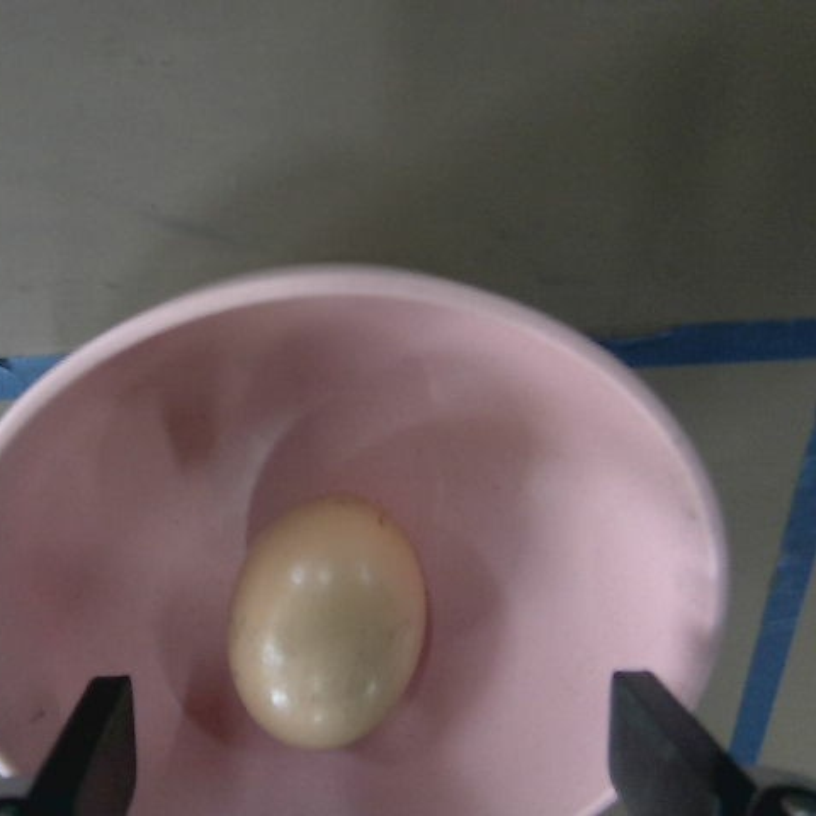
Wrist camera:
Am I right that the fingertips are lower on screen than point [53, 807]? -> No.
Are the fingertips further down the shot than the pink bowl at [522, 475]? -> Yes.
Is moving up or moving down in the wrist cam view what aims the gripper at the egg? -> Up.
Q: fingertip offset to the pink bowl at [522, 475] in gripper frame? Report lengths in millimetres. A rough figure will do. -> Right 34 millimetres, up 43 millimetres, forward 13 millimetres.
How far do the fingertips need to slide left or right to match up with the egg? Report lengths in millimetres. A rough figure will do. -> Left 8 millimetres.
